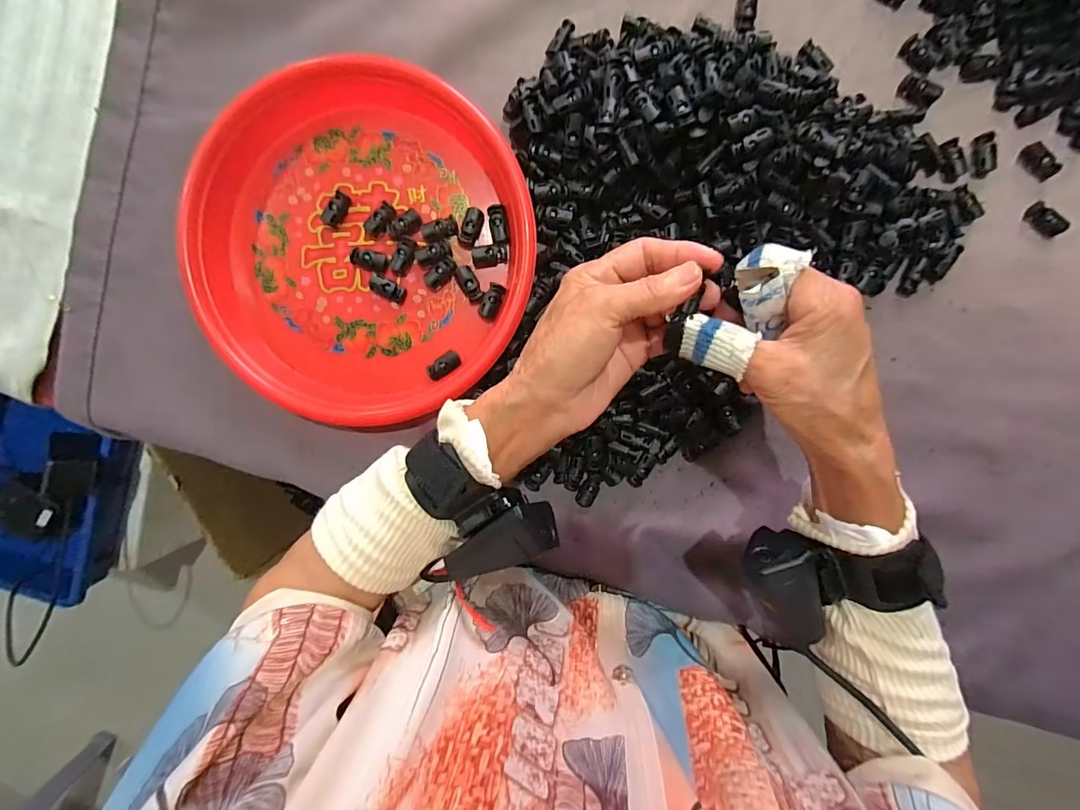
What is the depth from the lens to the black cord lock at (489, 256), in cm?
35.4
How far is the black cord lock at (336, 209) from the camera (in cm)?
35.0
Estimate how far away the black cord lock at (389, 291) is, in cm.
35.5
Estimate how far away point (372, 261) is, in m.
0.351
